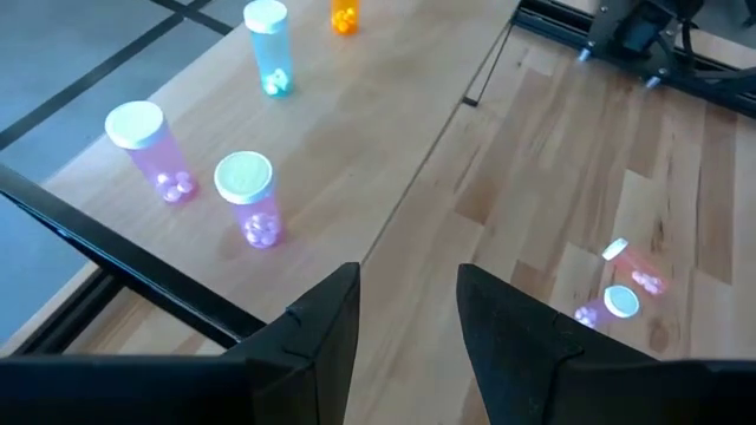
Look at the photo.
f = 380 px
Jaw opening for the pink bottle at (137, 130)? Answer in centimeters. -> 2.5
